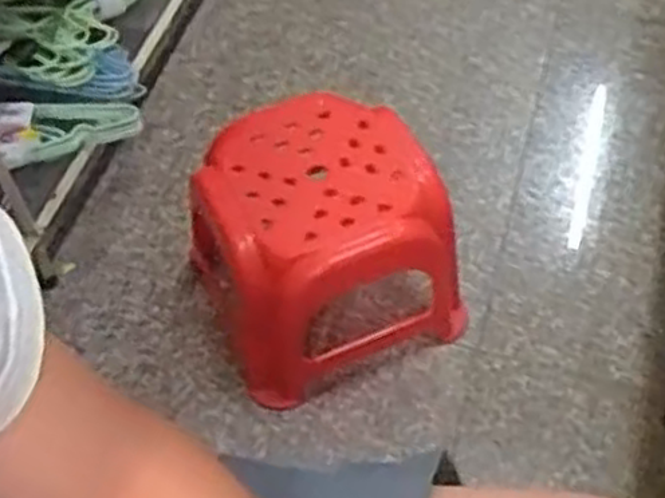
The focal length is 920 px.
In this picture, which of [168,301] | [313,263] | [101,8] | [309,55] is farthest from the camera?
[309,55]

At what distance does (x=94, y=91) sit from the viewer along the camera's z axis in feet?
3.719

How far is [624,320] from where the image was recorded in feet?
3.421

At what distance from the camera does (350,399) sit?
3.333ft

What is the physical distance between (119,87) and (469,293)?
500 mm

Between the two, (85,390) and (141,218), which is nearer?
(85,390)

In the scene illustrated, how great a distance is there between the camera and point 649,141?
1.202 metres

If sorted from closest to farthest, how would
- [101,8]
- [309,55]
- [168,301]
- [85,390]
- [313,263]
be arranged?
[85,390] → [313,263] → [168,301] → [101,8] → [309,55]

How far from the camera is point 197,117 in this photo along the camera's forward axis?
1.254 m

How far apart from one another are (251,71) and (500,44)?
1.187ft

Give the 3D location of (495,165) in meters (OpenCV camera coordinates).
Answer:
(0.213, -0.109, 1.206)

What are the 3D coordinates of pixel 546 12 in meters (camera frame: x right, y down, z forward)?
(0.316, -0.349, 1.363)

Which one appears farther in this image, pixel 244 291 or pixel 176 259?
pixel 176 259

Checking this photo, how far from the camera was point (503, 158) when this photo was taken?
1210mm

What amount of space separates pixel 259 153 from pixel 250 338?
0.208 meters

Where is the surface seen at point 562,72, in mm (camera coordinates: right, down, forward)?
(323, -248, 1297)

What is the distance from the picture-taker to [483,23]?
1.351 m

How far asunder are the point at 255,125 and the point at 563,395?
44.6cm

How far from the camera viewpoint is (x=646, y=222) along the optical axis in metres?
1.128

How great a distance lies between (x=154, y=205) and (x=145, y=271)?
10.1cm

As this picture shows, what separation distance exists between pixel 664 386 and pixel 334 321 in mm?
368

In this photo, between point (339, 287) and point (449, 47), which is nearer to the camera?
point (339, 287)

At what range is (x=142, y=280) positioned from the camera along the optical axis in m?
1.133
